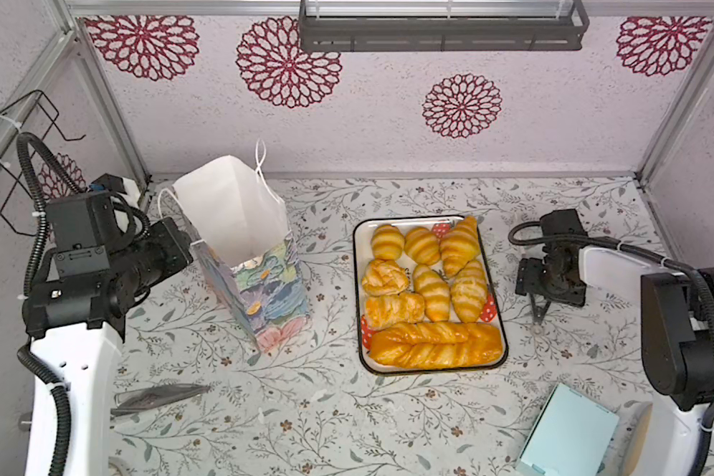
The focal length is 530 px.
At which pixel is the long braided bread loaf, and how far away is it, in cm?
(406, 345), 92.6 cm
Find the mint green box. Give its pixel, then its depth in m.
(570, 431), 0.838 m
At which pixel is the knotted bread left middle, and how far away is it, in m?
(380, 277), 1.013 m
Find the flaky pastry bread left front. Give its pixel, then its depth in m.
(383, 309), 0.968 m
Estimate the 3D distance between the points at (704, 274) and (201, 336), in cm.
80.3
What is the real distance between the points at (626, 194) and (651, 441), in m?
0.723
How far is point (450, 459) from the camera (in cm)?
84.8
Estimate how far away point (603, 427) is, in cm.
84.0
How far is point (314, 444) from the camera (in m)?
0.860
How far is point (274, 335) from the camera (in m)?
0.935
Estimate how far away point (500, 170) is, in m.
1.284
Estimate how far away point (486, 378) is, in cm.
93.3
